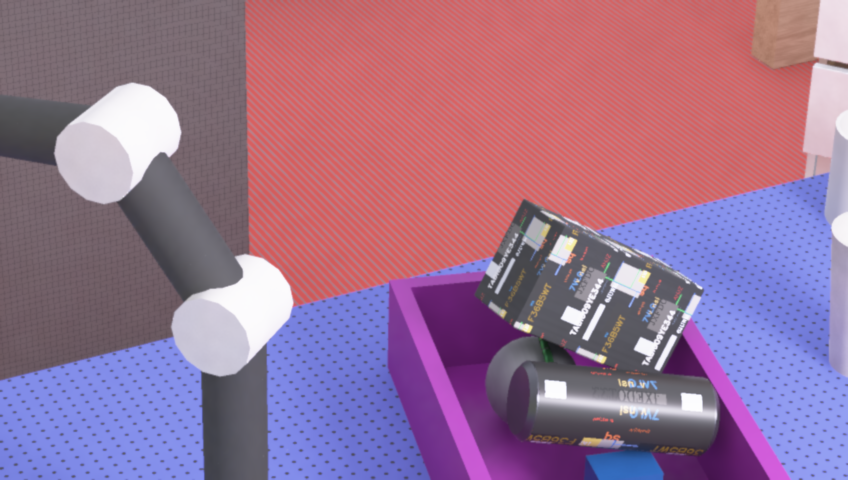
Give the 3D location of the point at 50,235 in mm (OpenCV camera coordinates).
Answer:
(-507, -6, 3057)

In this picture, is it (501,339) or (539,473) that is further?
(501,339)

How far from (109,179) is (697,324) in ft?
1.93

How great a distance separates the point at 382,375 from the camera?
1659 millimetres

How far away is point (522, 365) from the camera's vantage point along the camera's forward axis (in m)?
1.48

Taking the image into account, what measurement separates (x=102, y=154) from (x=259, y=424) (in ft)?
0.65

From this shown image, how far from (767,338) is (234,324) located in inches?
21.46

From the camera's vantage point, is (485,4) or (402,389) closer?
(402,389)

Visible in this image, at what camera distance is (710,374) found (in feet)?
5.03

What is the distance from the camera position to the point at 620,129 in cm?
386.3

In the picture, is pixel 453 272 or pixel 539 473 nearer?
pixel 539 473

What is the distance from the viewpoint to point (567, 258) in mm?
1504

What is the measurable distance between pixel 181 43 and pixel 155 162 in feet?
5.65

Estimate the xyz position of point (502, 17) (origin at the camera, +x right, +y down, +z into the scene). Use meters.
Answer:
(0.148, -0.420, 4.257)

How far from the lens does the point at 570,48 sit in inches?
163.16

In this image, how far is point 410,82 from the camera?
400.4 centimetres

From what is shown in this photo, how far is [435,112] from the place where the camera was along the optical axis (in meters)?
3.90
